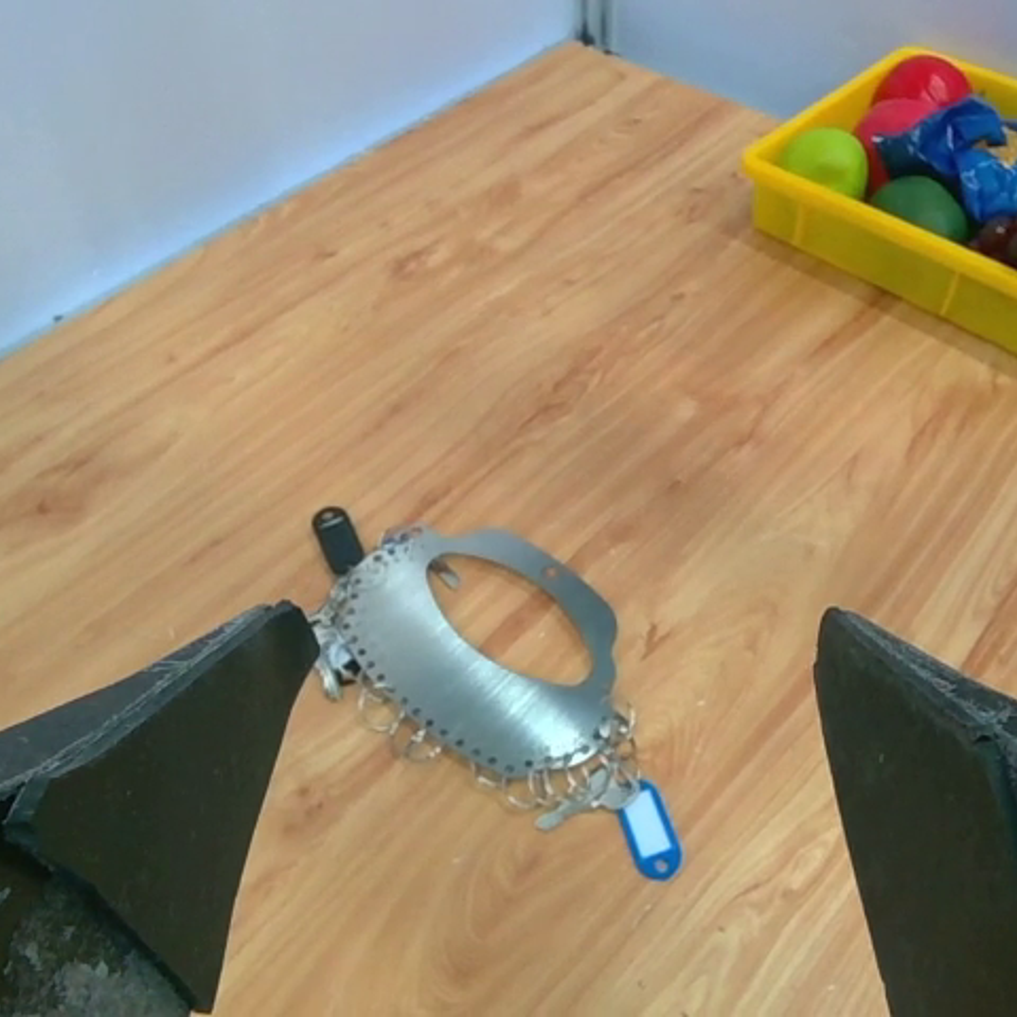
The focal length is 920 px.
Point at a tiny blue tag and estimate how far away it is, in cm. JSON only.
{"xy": [651, 835], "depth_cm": 42.9}
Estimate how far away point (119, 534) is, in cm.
55.5
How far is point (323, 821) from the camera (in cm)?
44.1
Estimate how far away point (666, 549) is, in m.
0.54
